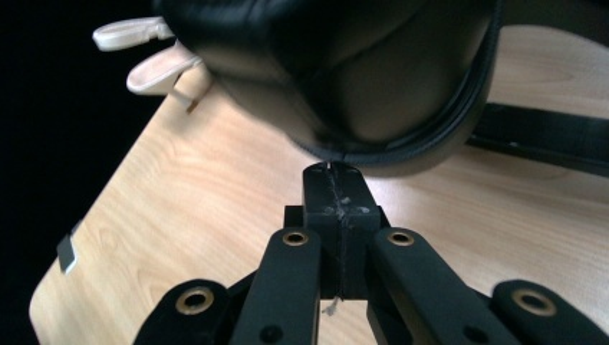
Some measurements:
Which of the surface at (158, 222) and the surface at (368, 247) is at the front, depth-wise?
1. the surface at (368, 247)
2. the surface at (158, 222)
1. the surface at (368, 247)
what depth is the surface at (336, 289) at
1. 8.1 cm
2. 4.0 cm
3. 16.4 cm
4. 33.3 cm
1. 8.1 cm
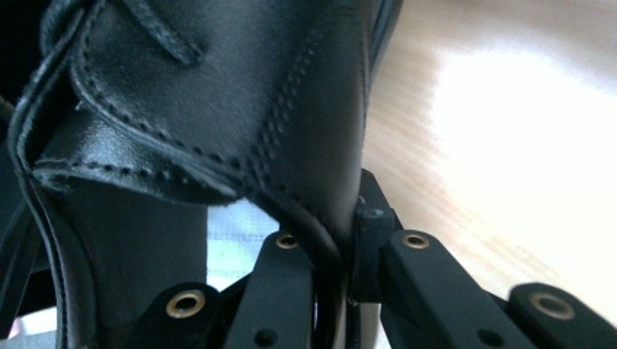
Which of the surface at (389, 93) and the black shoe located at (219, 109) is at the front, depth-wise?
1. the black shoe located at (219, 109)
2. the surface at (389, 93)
1. the black shoe located at (219, 109)
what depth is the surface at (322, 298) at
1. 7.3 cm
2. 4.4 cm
1. 7.3 cm
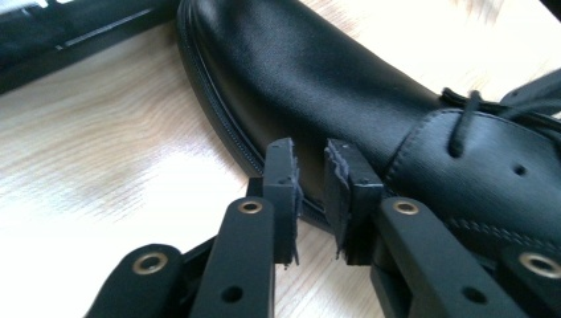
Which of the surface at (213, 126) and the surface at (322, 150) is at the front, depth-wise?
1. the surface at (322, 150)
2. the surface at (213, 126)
1. the surface at (322, 150)
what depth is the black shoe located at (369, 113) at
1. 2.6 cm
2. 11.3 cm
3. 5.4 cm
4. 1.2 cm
2. 11.3 cm
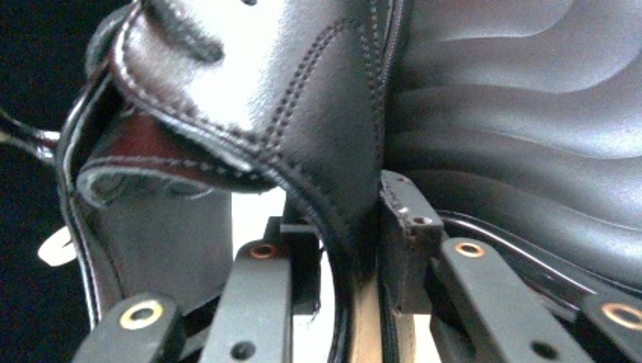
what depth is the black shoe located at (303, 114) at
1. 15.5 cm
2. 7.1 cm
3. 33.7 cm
2. 7.1 cm
